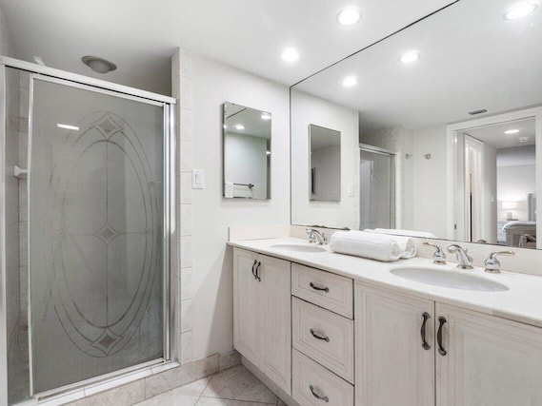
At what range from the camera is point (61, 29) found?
5.25 ft

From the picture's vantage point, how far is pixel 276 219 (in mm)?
2211

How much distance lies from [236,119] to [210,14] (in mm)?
674

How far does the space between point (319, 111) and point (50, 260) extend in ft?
6.46

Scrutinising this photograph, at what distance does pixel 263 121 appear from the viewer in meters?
2.13

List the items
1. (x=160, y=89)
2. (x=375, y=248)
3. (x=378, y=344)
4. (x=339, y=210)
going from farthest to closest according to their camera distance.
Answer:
(x=160, y=89) > (x=339, y=210) > (x=375, y=248) > (x=378, y=344)

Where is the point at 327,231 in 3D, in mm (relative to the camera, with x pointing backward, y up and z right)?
(-2020, -212, 420)

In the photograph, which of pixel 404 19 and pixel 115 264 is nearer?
pixel 404 19

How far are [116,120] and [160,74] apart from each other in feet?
2.30

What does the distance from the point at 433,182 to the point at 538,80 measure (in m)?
0.59

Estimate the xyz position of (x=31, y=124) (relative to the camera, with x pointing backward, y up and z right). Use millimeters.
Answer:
(-1453, 401, -1208)

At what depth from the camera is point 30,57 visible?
6.26 feet

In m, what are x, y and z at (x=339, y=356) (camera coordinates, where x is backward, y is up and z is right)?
(-1.15, -0.65, 0.29)

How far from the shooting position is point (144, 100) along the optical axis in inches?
69.4

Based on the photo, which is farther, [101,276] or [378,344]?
[101,276]

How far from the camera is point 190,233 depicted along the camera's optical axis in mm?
1793

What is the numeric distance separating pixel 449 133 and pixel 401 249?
26.4 inches

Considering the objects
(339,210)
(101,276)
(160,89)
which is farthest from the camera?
(160,89)

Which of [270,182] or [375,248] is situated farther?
[270,182]

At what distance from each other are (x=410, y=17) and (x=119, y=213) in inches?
76.9

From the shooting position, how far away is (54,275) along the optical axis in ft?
4.98

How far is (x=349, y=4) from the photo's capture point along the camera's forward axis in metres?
1.31

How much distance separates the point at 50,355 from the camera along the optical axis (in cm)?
152
